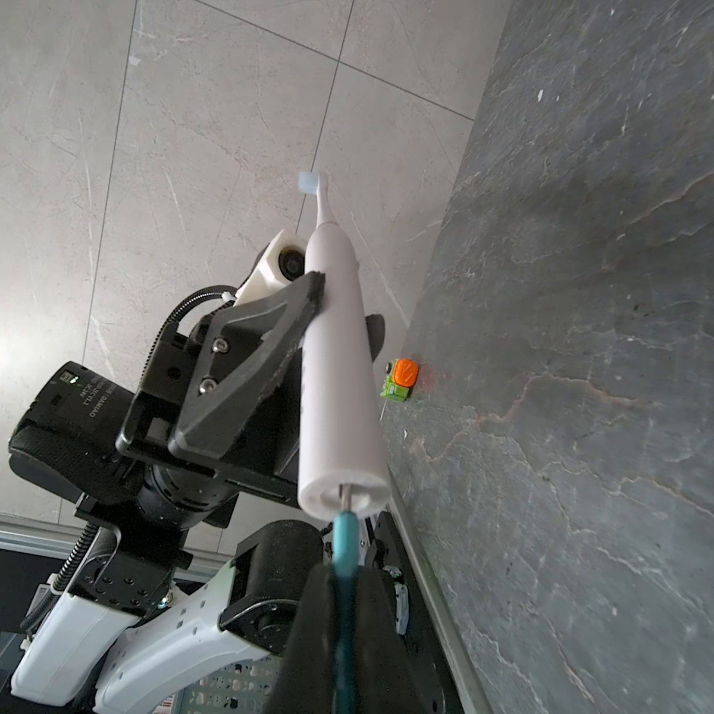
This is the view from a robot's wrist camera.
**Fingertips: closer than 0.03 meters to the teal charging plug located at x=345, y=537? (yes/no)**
Yes

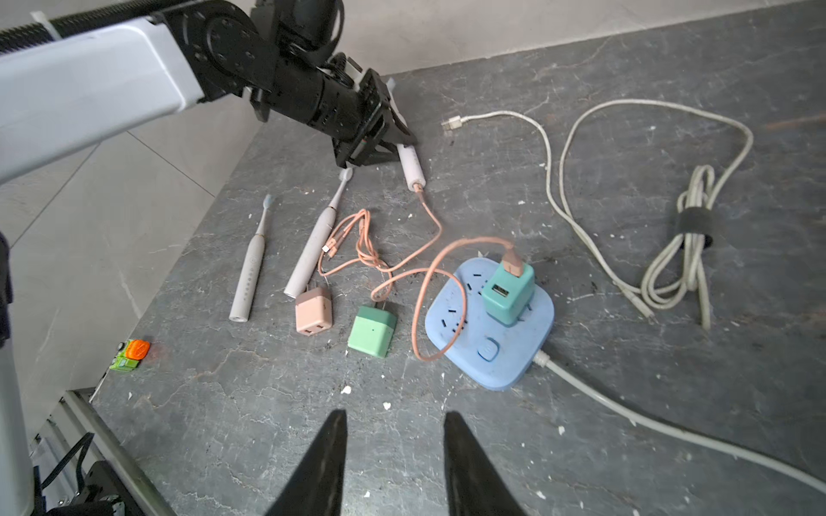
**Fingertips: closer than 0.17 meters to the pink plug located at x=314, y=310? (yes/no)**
No

